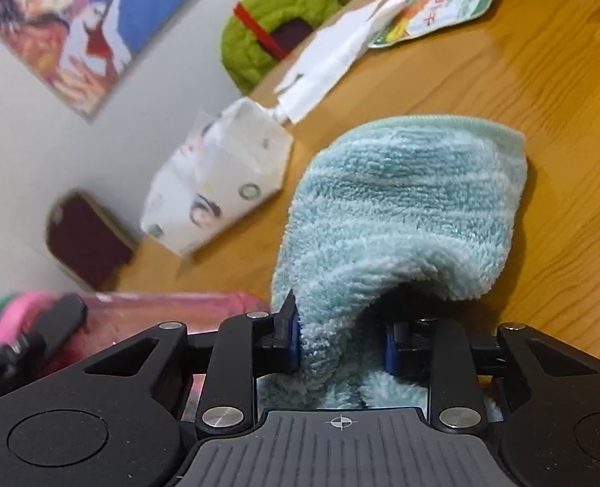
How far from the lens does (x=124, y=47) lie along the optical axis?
1.381m

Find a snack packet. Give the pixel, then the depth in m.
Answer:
[445, 11], 0.304 m

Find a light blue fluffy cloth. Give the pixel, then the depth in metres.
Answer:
[407,204], 0.123 metres

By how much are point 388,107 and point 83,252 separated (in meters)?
1.751

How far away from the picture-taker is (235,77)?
1.420 m

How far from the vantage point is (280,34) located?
1299 millimetres

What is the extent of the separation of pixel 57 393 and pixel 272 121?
362 mm

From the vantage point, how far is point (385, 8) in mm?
374

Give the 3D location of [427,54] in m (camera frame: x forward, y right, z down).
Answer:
(0.294, 0.103, -0.156)

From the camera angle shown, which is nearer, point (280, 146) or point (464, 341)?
point (464, 341)

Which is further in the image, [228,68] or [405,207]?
[228,68]

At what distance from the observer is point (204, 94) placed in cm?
154.9

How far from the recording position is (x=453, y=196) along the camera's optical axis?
0.119m

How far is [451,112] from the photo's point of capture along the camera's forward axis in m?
0.227

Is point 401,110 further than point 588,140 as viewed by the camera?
Yes

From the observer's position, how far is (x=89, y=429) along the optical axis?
53 mm

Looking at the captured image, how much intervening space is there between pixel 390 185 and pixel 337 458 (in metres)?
0.091

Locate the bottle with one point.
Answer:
(165,306)

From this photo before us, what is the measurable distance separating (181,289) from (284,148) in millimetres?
179

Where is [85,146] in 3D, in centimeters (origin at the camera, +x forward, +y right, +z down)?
(155.1, -95.4, -40.2)
